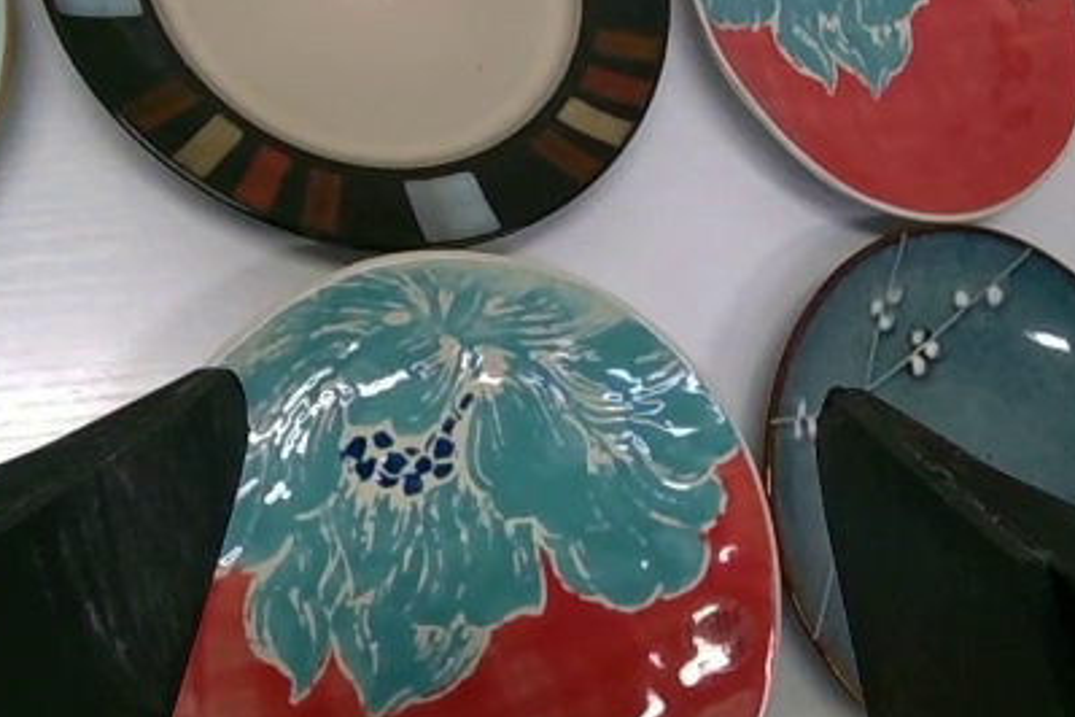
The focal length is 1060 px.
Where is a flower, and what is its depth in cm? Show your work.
Position in the image: (470, 424)
Opposite edges: (378, 265), (525, 615)
Span in pixels = sqrt((525 - 378)**2 + (615 - 265)**2) = 380 px
Real span ~ 12.3 cm
Depth = focal length * real span / span in pixels = 1060 * 12.3 / 380 = 34.3 cm
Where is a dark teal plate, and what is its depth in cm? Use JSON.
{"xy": [965, 324], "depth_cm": 44.5}
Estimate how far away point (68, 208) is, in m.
0.33
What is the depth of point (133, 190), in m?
0.34
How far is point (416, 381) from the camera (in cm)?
34.6
